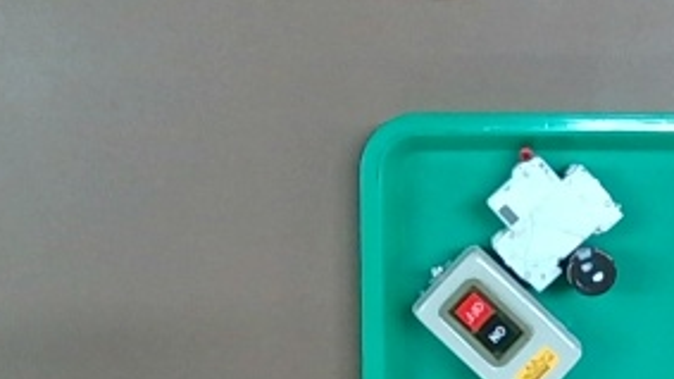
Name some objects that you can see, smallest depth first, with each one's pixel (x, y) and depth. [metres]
- black round knob: [589, 270], 0.575 m
- white circuit breaker: [546, 215], 0.583 m

